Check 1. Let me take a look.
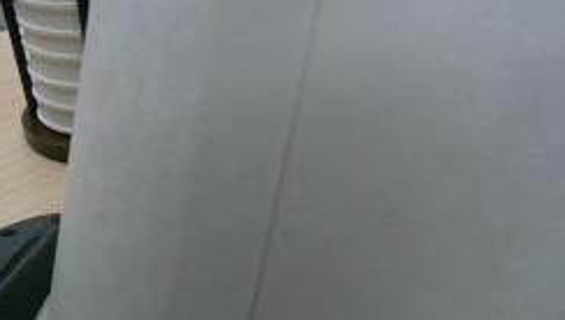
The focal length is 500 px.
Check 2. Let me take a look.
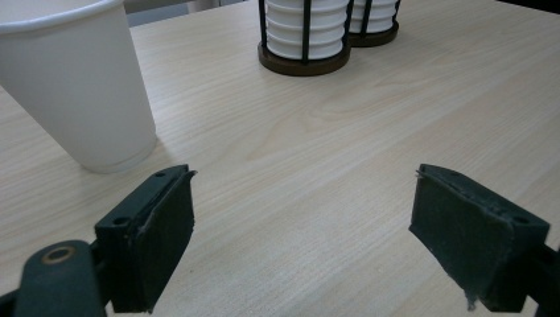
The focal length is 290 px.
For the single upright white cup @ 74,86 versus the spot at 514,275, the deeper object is the single upright white cup @ 74,86.
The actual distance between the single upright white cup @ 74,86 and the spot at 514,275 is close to 20 cm.
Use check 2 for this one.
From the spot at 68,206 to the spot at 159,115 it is 11 cm.
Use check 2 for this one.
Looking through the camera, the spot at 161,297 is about 14 cm away.
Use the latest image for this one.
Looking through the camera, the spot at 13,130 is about 24 cm away.
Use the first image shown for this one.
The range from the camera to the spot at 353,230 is 5 cm.
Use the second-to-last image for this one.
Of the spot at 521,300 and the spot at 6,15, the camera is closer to the spot at 521,300.
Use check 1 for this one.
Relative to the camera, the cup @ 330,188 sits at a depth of 5 cm.
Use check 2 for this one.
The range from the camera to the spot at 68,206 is 19 cm.
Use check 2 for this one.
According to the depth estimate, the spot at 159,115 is 26 cm from the camera.
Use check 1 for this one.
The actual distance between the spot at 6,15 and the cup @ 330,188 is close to 30 cm.
